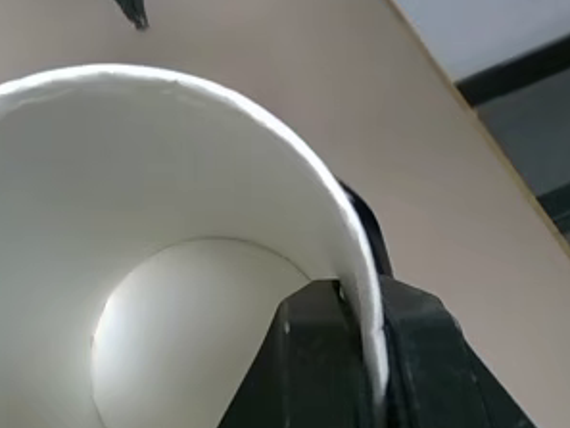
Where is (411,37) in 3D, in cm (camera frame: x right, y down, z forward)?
(7.2, -9.9, 43.2)

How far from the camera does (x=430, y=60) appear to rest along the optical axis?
422 millimetres

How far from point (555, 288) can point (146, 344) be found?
0.242 m

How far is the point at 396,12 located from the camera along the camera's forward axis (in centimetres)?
44.5

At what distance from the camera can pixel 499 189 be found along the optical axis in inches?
14.50

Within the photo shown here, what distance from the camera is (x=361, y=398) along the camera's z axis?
66 millimetres

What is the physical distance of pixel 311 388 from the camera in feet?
0.218

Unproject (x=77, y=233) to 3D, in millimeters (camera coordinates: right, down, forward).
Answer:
(-34, 3, 122)

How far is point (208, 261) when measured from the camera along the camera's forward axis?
13.8 cm

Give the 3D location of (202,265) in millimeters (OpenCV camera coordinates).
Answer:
(-15, 10, 138)

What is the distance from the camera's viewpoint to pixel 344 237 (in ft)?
0.254

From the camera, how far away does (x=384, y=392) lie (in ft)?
0.227

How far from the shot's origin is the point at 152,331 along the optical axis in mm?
140
